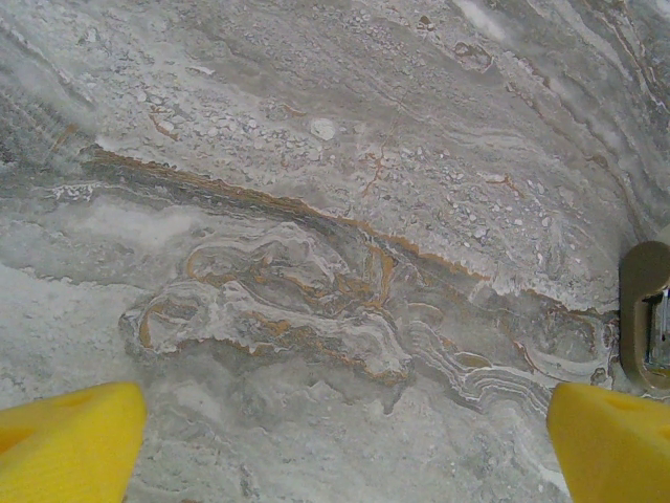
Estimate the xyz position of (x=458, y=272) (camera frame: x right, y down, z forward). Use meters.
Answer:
(0.051, 0.009, 0.176)

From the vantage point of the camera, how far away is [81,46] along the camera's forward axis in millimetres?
154

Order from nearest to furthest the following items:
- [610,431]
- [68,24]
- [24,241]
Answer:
[610,431]
[24,241]
[68,24]

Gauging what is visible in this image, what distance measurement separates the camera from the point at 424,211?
7.03 inches

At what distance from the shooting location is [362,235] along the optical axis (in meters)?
0.168

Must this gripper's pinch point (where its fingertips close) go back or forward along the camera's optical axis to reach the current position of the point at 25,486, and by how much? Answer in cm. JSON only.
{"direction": "back", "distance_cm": 3.2}

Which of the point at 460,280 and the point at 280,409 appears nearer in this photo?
the point at 280,409

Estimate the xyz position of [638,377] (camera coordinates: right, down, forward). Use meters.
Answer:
(0.135, 0.057, 0.184)

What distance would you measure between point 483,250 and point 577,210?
62 mm

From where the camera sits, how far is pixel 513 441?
0.166 meters

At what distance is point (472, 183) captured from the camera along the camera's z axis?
0.620 feet

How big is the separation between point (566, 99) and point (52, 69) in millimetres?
239

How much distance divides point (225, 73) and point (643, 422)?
0.173m

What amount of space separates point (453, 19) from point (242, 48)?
11.2 centimetres

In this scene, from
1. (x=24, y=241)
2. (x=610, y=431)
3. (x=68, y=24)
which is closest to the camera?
(x=610, y=431)

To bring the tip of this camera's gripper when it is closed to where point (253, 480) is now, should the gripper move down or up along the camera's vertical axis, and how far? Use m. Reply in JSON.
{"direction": "down", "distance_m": 0.042}

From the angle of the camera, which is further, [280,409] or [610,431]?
[280,409]

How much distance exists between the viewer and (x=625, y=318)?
19.2 centimetres

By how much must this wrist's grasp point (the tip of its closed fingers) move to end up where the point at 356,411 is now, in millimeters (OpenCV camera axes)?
(5, 24, 59)

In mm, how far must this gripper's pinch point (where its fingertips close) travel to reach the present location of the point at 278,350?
61

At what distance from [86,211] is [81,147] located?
0.079ft

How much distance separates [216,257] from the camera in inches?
5.91

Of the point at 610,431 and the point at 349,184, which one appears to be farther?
the point at 349,184

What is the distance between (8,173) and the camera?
13.8cm

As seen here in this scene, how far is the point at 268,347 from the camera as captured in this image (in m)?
0.148

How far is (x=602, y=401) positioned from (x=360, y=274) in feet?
0.323

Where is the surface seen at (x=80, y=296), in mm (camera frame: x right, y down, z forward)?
(-86, 15, 135)
